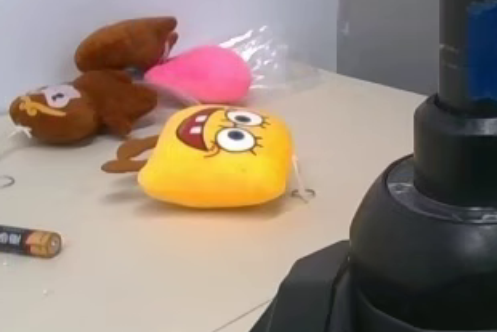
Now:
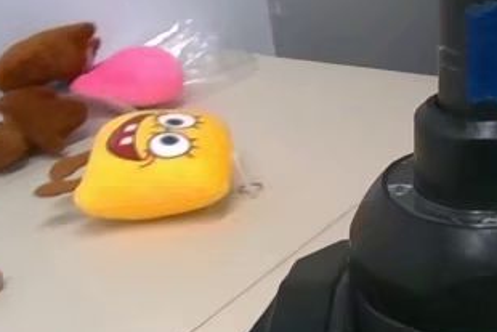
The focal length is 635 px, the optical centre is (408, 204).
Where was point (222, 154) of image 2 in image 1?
[283, 156]
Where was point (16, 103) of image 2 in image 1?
[93, 83]
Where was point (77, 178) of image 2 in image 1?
[143, 160]
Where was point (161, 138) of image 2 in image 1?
[228, 132]
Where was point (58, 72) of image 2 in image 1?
[136, 60]
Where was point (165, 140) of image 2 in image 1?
[232, 134]
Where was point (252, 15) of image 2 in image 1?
[321, 31]
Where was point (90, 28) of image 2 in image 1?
[172, 22]
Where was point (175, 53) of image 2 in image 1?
[245, 58]
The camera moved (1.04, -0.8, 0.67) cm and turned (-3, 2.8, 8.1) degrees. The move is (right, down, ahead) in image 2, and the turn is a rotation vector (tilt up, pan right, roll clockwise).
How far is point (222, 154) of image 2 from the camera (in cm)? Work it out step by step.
Match in image 1: (283, 156)
Lens distortion: small
Corrected for the turn = (283, 156) rotated by (3, -2.8, -8.1) degrees = (242, 142)
Parallax in x = 242 - 222 = 20 px
Pixels from centre = 242 - 408 = -166 px
Depth = (focal length * move right - pixels from centre * move ahead) / parallax = (635 * 1.04 - (-166) * 0.67) / 20 = (660.4 - (-111.22)) / 20 = 771.62 / 20 = 38.6 cm
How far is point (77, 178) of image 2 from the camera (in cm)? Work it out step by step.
Match in image 1: (143, 160)
Lens distortion: small
Corrected for the turn = (143, 160) rotated by (3, -2.8, -8.1) degrees = (99, 166)
Parallax in x = 99 - 77 = 22 px
Pixels from centre = 99 - 408 = -309 px
Depth = (focal length * move right - pixels from centre * move ahead) / parallax = (635 * 1.04 - (-309) * 0.67) / 22 = (660.4 - (-207.03)) / 22 = 867.43 / 22 = 39.4 cm
